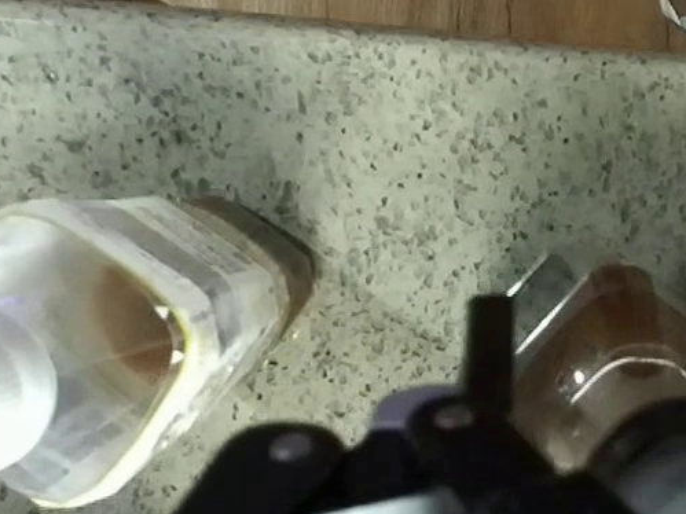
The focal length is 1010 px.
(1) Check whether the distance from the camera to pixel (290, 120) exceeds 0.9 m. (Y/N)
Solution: N
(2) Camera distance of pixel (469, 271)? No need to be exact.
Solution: 0.39 m
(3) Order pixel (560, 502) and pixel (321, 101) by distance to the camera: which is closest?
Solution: pixel (560, 502)
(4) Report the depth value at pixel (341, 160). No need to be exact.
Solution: 0.39 m
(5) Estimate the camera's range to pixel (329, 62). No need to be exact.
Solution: 0.39 m
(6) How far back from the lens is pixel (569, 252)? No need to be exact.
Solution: 0.38 m
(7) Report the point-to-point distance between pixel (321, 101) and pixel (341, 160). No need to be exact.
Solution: 0.02 m
